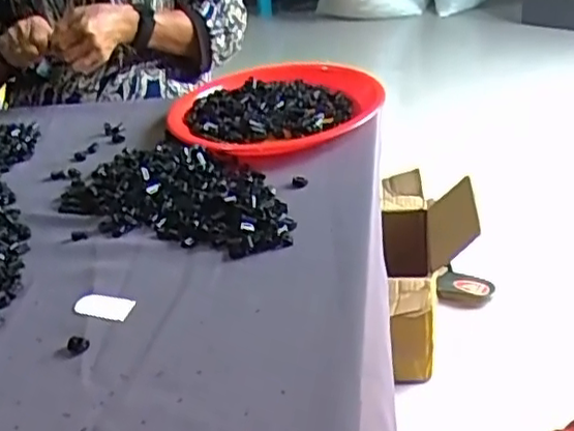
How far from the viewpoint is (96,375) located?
500 millimetres

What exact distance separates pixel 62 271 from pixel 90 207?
95 millimetres

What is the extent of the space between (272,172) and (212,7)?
451mm

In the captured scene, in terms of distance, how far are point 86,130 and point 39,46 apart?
0.167 metres

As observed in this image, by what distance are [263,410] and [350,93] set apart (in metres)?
0.506

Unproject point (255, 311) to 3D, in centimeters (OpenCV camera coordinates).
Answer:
(-2.4, 7.5, 54.0)

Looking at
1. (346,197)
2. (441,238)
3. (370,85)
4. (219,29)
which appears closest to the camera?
(346,197)

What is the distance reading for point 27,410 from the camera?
47.9cm

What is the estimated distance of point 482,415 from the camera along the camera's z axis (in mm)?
1525

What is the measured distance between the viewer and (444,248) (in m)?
1.269

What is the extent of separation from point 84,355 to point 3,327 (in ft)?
0.295

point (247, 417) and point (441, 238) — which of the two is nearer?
point (247, 417)

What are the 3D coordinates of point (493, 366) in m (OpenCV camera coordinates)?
(0.440, 0.320, 1.459)

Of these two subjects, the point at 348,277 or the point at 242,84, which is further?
the point at 242,84

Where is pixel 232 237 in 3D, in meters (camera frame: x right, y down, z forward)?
(-0.049, 0.020, 0.620)

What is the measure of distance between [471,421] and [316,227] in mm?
1046

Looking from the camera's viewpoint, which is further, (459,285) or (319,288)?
(459,285)

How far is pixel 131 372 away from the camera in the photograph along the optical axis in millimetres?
500

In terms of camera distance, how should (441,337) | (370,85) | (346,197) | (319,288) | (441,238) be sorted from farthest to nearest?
(441,337)
(441,238)
(370,85)
(346,197)
(319,288)

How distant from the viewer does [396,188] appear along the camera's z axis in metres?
1.274

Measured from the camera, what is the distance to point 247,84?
92.4 cm

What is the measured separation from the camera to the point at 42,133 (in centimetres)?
90.1

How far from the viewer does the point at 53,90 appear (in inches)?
42.15
